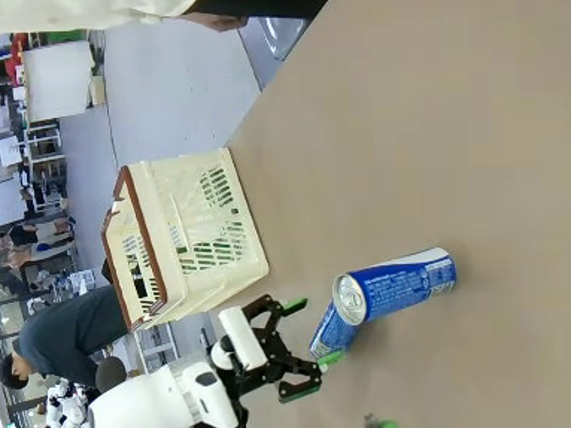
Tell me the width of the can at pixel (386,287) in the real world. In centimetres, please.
Just about 4.9 centimetres.
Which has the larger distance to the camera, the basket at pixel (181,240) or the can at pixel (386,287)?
The basket, by depth.
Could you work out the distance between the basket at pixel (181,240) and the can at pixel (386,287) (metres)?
~0.458 metres
